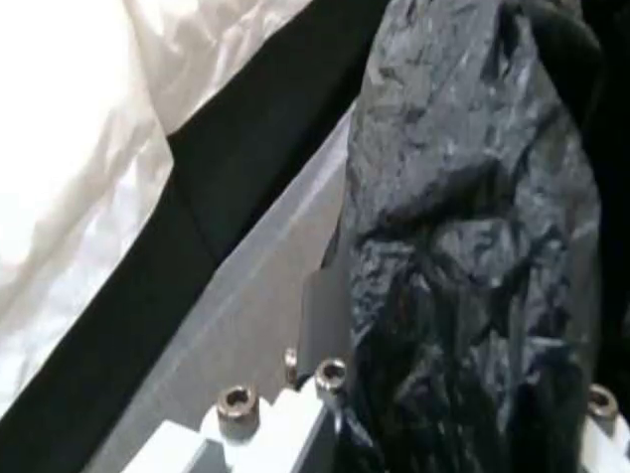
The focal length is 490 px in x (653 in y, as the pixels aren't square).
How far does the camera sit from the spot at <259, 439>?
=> 0.084 metres
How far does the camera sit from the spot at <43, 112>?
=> 0.322 metres
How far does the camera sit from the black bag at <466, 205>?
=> 0.088 metres
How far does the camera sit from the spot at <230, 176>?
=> 0.544 metres
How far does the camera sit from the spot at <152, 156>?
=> 0.398 metres
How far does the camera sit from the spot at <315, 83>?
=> 0.639 metres
